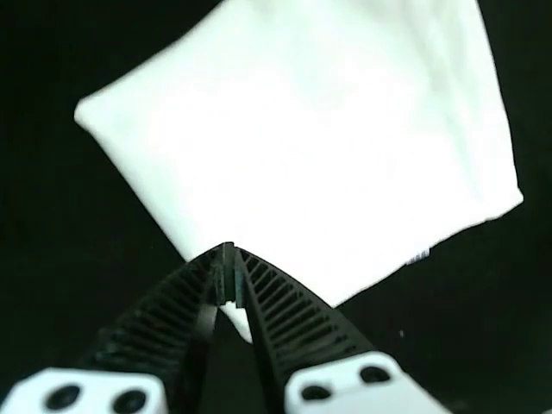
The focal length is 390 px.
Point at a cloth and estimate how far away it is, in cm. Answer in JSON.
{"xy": [340, 127], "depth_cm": 21.9}
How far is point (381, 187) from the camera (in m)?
0.223
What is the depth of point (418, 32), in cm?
20.7
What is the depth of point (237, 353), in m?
0.252
